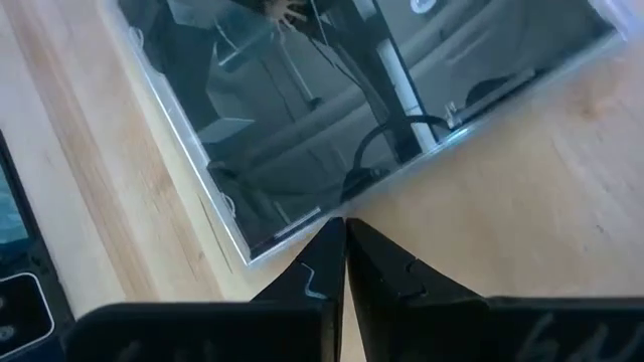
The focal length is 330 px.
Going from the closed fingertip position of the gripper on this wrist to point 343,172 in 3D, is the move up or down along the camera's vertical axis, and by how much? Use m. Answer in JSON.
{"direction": "up", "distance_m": 0.022}

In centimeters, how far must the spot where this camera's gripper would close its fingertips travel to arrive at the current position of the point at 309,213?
1.9

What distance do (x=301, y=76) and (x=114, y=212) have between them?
0.426 ft

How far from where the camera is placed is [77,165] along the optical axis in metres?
0.183

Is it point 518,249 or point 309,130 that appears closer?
point 518,249

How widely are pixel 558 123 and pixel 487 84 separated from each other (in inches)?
0.76

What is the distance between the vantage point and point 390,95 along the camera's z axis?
3.88 inches

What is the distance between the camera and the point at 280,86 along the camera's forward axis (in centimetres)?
11.8

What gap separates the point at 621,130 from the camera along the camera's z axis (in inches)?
2.93

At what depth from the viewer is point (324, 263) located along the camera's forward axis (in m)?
0.073

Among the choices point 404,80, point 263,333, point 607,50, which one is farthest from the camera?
point 404,80

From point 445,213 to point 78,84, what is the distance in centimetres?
19.1

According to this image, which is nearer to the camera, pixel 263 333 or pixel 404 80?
pixel 263 333

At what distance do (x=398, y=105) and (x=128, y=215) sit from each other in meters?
0.146

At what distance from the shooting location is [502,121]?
0.278 ft

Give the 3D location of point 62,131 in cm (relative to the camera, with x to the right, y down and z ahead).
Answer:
(-14.8, -2.9, 18.6)

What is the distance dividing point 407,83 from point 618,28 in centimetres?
4.8

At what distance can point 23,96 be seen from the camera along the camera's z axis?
0.202 metres

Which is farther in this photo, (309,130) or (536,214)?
(309,130)

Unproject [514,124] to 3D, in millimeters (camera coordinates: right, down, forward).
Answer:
(50, -15, 84)

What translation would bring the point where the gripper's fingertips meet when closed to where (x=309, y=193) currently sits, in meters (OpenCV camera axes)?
(-0.015, -0.014, 0.009)

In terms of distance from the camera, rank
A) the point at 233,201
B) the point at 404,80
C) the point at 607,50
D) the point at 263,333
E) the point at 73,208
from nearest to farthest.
1. the point at 263,333
2. the point at 607,50
3. the point at 404,80
4. the point at 233,201
5. the point at 73,208

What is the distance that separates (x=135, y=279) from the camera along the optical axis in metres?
0.171

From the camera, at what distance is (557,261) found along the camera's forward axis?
8.3cm

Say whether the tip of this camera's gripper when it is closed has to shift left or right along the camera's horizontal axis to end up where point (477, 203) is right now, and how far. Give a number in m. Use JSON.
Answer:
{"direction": "right", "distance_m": 0.033}

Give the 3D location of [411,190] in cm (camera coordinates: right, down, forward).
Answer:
(2.7, 0.3, 9.9)

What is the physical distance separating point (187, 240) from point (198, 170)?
0.109 feet
